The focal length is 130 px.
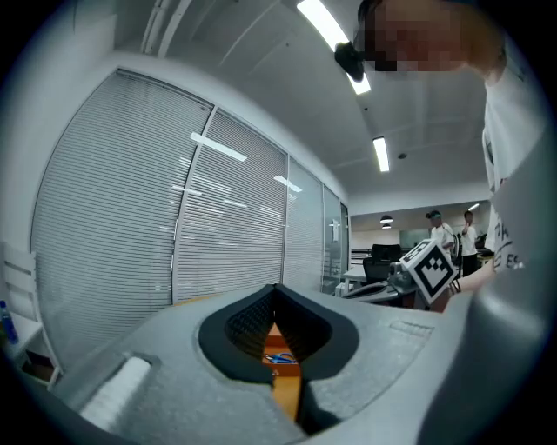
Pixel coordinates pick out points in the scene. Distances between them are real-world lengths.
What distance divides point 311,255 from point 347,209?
2.862 meters

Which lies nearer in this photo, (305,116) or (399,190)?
(305,116)

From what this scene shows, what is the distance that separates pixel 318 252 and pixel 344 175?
286.3cm

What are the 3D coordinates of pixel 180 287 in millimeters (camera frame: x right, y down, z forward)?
(-686, 465, 746)

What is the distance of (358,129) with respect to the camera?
222.3cm

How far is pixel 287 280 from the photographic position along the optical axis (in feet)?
5.080

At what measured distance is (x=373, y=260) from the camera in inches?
50.35

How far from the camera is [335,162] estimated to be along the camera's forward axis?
3.248 metres

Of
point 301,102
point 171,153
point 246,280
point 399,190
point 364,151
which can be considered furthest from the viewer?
point 399,190

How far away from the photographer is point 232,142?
45.83 inches

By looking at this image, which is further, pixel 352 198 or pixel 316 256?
pixel 352 198

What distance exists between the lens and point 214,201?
1.007 meters

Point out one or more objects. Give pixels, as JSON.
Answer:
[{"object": "scissors", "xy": [280, 356]}]

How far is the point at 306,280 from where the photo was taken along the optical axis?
187.7 cm

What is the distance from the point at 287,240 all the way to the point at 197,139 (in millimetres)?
1413

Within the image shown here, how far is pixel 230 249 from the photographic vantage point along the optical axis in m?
1.070

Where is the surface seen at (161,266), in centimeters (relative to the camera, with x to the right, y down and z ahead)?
(-77.8, 30.1, 68.3)

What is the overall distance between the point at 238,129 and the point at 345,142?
2.532m
